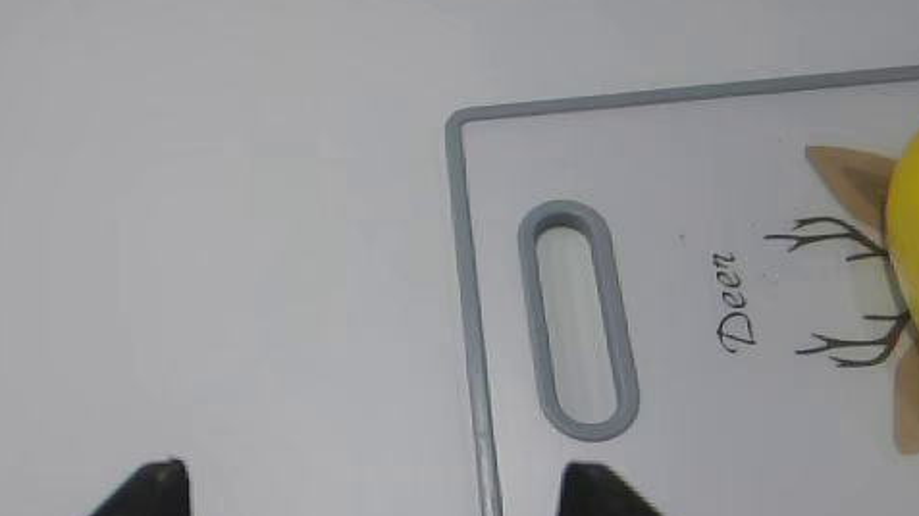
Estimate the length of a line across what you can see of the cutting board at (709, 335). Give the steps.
True size ≈ 17.7 cm
Edges: (466, 351), (903, 323)
Size in the image = sqrt((903 - 466)^2 + (351 - 323)^2) = 438 px
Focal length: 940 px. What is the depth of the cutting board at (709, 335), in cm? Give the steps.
Distance from the camera = focal length * true size / size in the image = 940 * 17.7 / 438 = 38.0 cm
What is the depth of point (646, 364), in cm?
39.5
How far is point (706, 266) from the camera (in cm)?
41.1
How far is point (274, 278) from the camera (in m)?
0.438
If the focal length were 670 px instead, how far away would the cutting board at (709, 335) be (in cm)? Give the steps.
Distance from the camera = focal length * true size / size in the image = 670 * 17.7 / 438 = 27.1 cm
